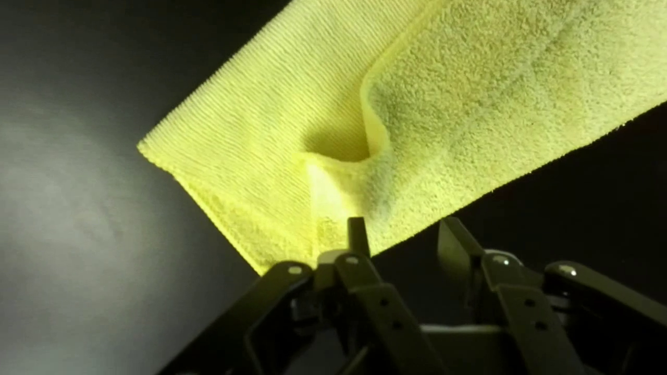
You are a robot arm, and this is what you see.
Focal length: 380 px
At what distance from the camera does point [259, 186] appear? Answer in a sentence.
Answer: From the viewpoint of this photo, point [259, 186] is 19.7 cm away.
How far off is point [275, 119] from whoever took this picture? Answer in a sentence.
Answer: Point [275, 119] lies at roughly 18.6 cm from the camera.
what is distance of point [195, 260] to the camera
Answer in a sentence.
Answer: Relative to the camera, point [195, 260] sits at a depth of 22.1 cm.
How far is point [282, 106] from where the picture was taken? Answer in a sentence.
Answer: The z-distance from the camera to point [282, 106] is 18.5 cm.
How far off is point [76, 39] from whoever took this picture? Answer in a sentence.
Answer: The depth of point [76, 39] is 16.3 cm.
Point [420, 234] — depth? Answer in a sentence.
Answer: The distance from the camera to point [420, 234] is 23.7 cm.
Depth of point [147, 126] from the viewer? Answer in a sentence.
Answer: In this image, the depth of point [147, 126] is roughly 18.4 cm.
